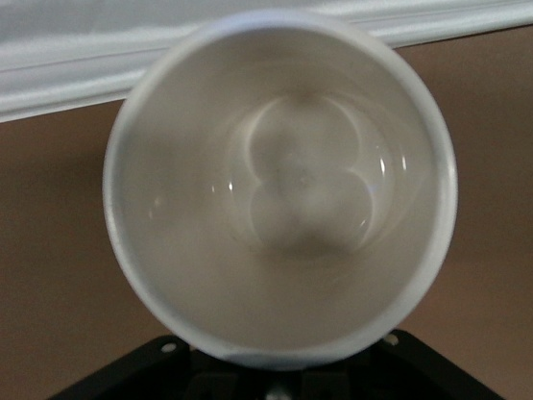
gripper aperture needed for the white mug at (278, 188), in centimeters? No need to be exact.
Probably around 10 centimeters.
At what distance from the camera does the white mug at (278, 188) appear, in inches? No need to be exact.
7 inches or so.
